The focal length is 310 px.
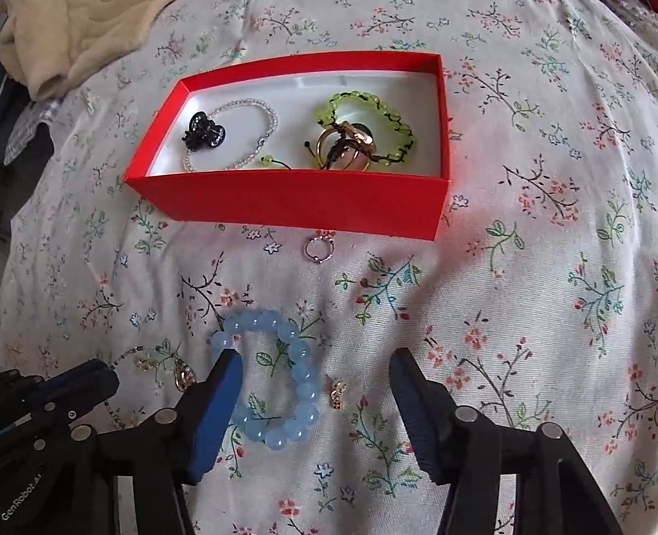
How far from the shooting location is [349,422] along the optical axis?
5.48 inches

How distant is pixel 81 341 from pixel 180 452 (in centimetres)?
20.6

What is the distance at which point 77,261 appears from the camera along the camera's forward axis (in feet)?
0.709

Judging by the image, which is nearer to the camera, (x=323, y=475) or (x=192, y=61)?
(x=323, y=475)

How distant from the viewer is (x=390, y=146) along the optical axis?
14.3 centimetres

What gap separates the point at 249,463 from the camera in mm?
139

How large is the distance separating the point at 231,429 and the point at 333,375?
6.6cm

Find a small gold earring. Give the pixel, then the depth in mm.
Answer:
[338,392], 145 mm

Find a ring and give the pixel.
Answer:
[320, 248]

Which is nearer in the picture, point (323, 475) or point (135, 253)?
point (323, 475)

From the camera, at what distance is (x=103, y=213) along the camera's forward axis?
22.4 cm

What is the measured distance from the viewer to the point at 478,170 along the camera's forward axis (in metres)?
0.166

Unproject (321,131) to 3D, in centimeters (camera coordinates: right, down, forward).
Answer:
(-0.4, -7.5, 15.8)

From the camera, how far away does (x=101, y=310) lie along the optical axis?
19.0cm

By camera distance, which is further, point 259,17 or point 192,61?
point 192,61

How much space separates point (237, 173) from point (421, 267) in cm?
10.2

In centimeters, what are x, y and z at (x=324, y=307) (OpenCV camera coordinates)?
(-0.2, 2.1, 15.9)

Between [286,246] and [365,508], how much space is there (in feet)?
0.489

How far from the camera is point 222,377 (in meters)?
0.096
